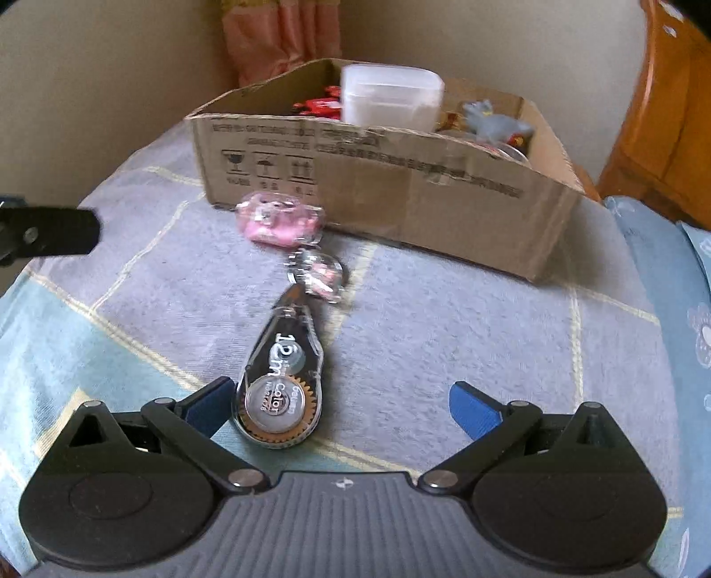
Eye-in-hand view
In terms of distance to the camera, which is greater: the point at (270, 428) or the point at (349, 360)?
point at (349, 360)
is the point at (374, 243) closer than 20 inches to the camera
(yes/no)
Yes
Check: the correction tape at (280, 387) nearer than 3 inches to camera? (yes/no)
No
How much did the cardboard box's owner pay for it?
Can't tell from the photo.
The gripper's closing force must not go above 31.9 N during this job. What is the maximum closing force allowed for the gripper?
31.9 N
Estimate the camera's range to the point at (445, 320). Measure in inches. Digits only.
7.1
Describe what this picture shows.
A black gripper reaches over a cloth-covered surface with a few small items in front of an open cardboard box holding assorted things.
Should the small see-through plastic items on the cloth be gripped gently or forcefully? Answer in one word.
Gently
